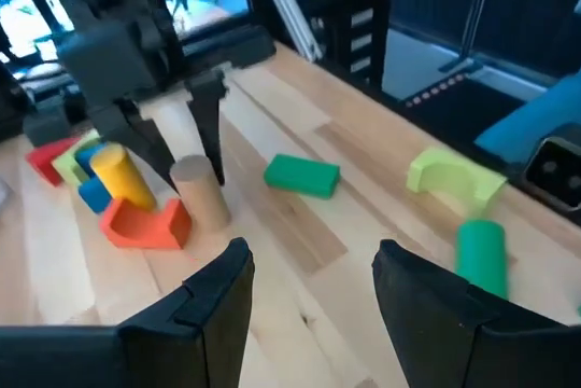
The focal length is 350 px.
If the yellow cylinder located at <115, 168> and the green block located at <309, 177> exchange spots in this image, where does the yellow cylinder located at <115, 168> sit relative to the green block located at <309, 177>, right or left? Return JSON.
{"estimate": "right"}
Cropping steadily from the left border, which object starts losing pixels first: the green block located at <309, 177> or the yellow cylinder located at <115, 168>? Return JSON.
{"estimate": "the yellow cylinder"}
